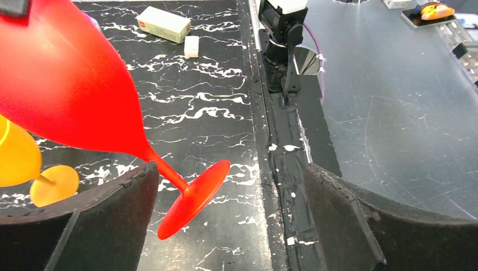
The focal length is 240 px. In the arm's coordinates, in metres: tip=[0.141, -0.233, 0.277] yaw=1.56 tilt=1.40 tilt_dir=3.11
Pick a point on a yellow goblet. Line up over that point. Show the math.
Yellow goblet: at (55, 183)
Where the gripper would land: (220, 234)
Error right in the image: about -0.277 m
Error up in the image: about 0.076 m
Image right, in the arm's axes = (cos(yaw), sin(yaw)) = (cos(1.56), sin(1.56)) = (0.011, 1.000)
Image up, in the arm's axes = (-sin(yaw), cos(yaw)) = (-1.000, 0.011)
Move = error right * image right + error up * image up = -0.277 * (0.011, 1.000) + 0.076 * (-1.000, 0.011) = (-0.079, -0.276) m
Target = tip + move = (0.141, -0.233) + (-0.079, -0.276) = (0.062, -0.509) m
Distance to move = sqrt((-0.079)^2 + (-0.276)^2) = 0.287 m
Lined up already (within 0.02 m)? 0.287 >= 0.02, so no
